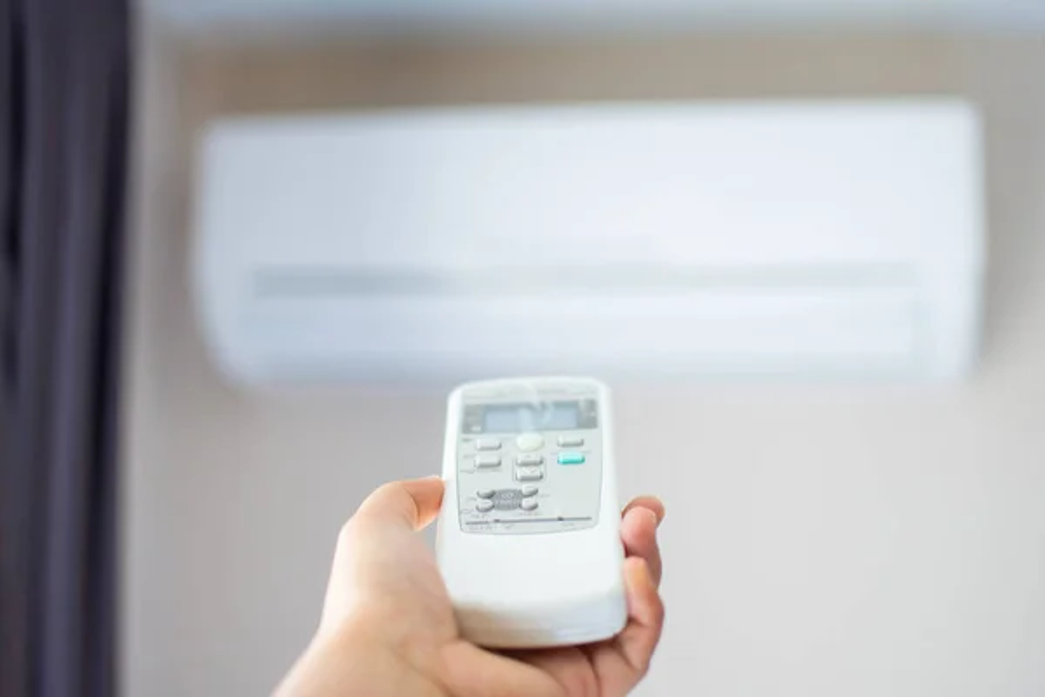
Measure the width of the white remote control near x=530, y=514 from the image.
(A) 117mm (B) 18mm (C) 34mm (D) 63mm
-> D
Longest visible extent of the remote control display screen near x=530, y=417?
(A) 36mm (B) 18mm (C) 73mm
-> A
the depth at the white remote control near x=530, y=514?
(A) 294mm (B) 595mm (C) 847mm (D) 418mm
-> B
Please tell me the depth of the remote control display screen near x=530, y=417 as seen from the camera.
(A) 1351mm (B) 628mm
-> B
